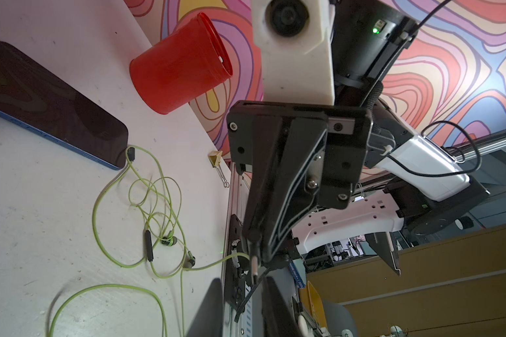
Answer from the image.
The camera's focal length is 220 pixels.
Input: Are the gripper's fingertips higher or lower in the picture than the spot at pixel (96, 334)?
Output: Higher
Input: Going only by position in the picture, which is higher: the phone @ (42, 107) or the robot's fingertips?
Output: The phone @ (42, 107)
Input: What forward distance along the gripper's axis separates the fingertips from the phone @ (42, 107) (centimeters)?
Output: 16.0 cm
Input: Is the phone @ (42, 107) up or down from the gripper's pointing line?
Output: Up
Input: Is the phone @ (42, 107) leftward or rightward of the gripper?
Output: Left
